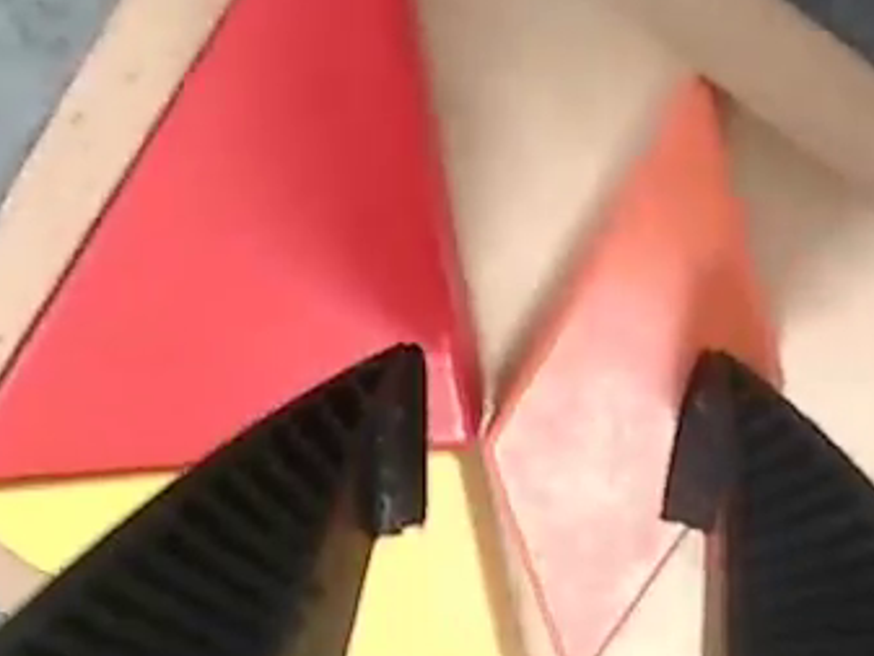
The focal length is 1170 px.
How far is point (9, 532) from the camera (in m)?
0.156
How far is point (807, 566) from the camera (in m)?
0.094
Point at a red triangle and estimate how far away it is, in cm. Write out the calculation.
Position in the image: (271, 247)
Endpoints: (147, 144), (473, 342)
Size in pixels = sqrt((473 - 147)^2 + (342 - 144)^2) = 381 px
Actual size: about 4.3 cm
Depth = focal length * actual size / size in pixels = 1170 * 4.3 / 381 = 13.2 cm
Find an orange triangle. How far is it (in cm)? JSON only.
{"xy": [662, 289], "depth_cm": 12.8}
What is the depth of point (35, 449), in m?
0.150
